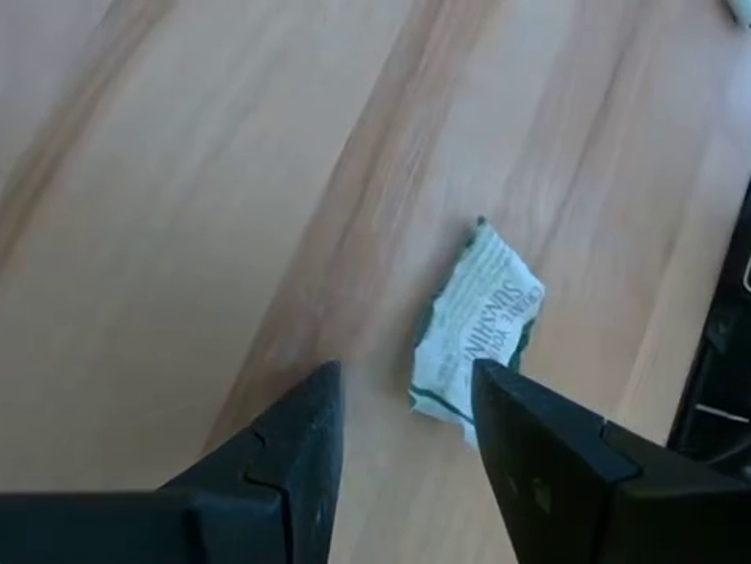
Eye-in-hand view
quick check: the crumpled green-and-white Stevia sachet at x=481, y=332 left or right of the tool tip Right.
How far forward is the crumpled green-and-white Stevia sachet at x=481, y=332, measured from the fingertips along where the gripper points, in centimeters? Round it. 1 cm.
